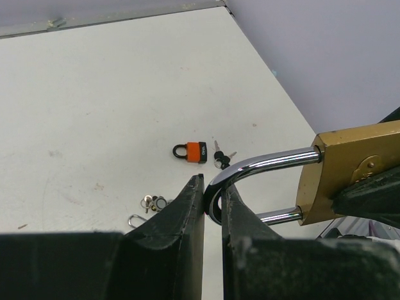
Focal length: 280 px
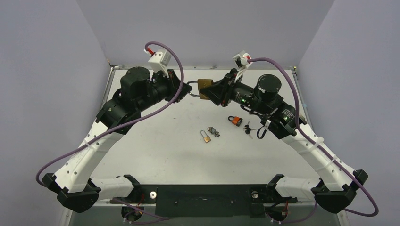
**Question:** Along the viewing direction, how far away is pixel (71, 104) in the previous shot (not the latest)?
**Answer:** approx. 56.8 cm

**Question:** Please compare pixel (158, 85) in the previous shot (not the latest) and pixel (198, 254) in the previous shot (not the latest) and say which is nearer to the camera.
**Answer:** pixel (198, 254) in the previous shot (not the latest)

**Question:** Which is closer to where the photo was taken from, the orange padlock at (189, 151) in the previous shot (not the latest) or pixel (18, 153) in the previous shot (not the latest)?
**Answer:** pixel (18, 153) in the previous shot (not the latest)

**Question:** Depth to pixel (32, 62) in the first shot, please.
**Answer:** approx. 57.5 cm

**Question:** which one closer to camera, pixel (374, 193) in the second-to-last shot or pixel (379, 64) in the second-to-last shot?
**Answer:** pixel (374, 193) in the second-to-last shot

